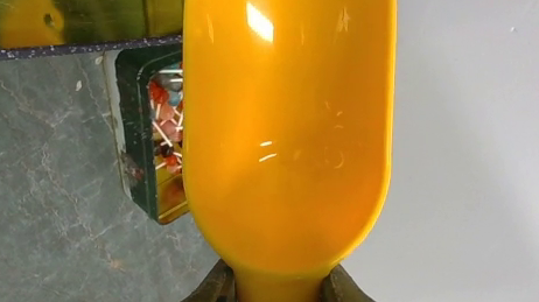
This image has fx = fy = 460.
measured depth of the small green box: 47.3 centimetres.
